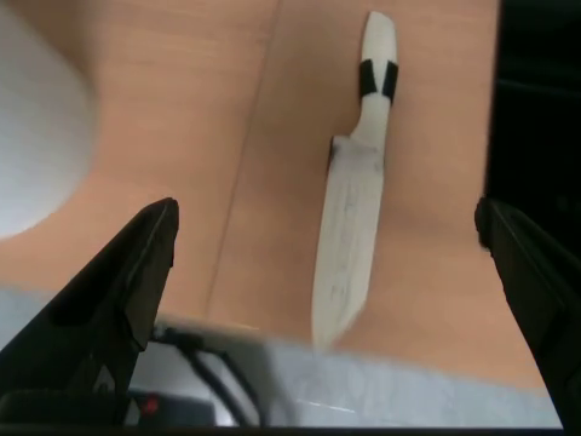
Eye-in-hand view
(1) Find the depth of point (379, 291).
A: 82.0 cm
B: 134.5 cm
C: 50.0 cm
D: 30.5 cm
Solution: D
(2) Work out how far point (120, 188) is from the camera's viewpoint.
A: 17.7 cm
B: 33.2 cm
C: 9.4 cm
Solution: B
(3) What's the straight distance from point (441, 30) over to point (120, 188)?
A: 62.3 cm
B: 32.7 cm
Solution: B
(4) Estimate how far from the lens point (295, 198) is.
A: 32.7 cm
B: 52.9 cm
Solution: A
(5) Based on this photo, what's the distance between point (385, 201) and point (210, 138)?
A: 36.1 cm
B: 24.0 cm
C: 54.4 cm
D: 15.9 cm
Solution: D
